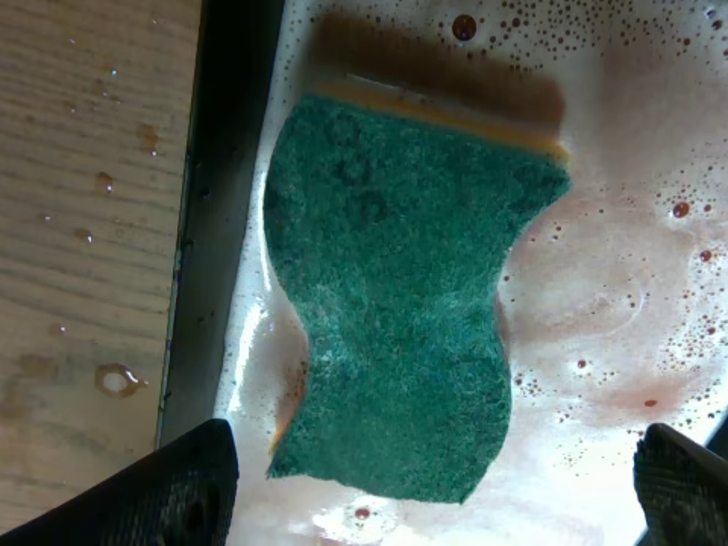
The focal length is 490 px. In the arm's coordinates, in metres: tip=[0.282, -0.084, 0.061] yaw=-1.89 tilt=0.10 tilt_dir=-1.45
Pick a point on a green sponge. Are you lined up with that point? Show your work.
Green sponge: at (389, 304)
Where the gripper would land: (418, 326)
Offset right in the picture: about -0.009 m
Offset up in the picture: about 0.007 m
Picture right, in the arm's axes = (cos(yaw), sin(yaw)) = (cos(-1.89), sin(-1.89)) = (-0.314, -0.949)
Picture up, in the arm's axes = (-sin(yaw), cos(yaw)) = (0.949, -0.314)
Move = offset right * picture right + offset up * picture up = -0.009 * (-0.314, -0.949) + 0.007 * (0.949, -0.314) = (0.009, 0.006) m
New position = tip + move = (0.282, -0.084) + (0.009, 0.006) = (0.291, -0.078) m
Length of the move = sqrt(0.009^2 + 0.006^2) = 0.011 m
Lined up (within 0.02 m)? 0.011 < 0.02, so yes
